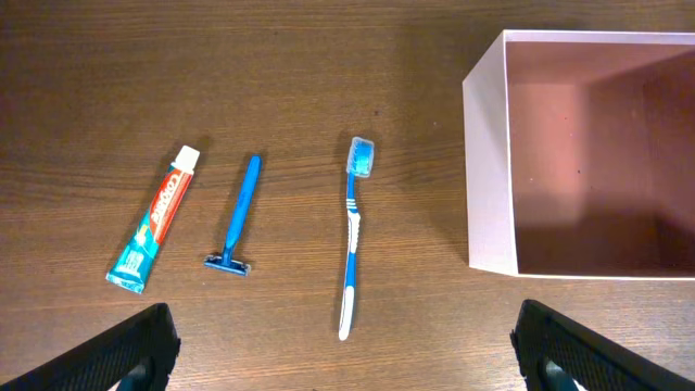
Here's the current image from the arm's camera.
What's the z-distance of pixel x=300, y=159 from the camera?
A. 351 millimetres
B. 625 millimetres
A
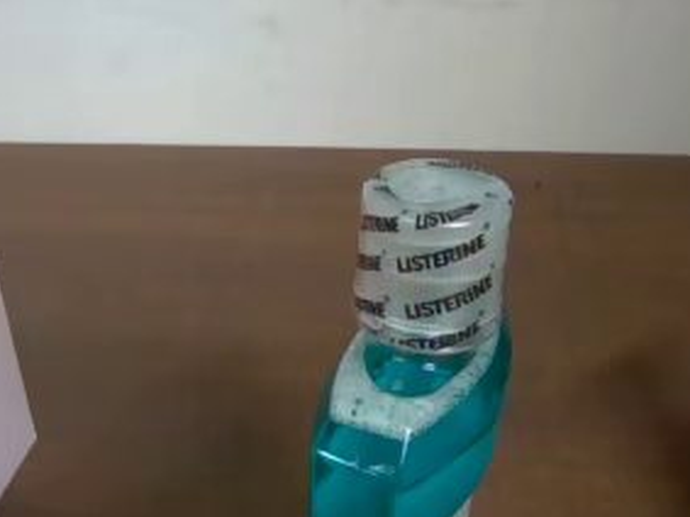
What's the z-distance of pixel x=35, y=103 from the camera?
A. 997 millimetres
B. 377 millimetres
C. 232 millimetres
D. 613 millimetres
D
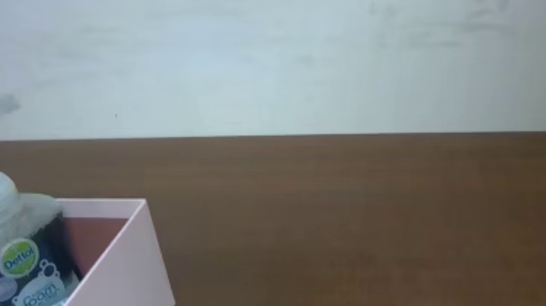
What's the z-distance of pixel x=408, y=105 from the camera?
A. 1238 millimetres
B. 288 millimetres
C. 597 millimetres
C
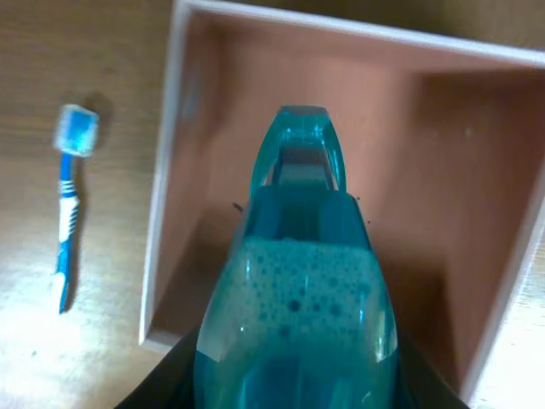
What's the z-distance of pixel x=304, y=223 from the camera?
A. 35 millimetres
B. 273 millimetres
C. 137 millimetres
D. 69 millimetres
D
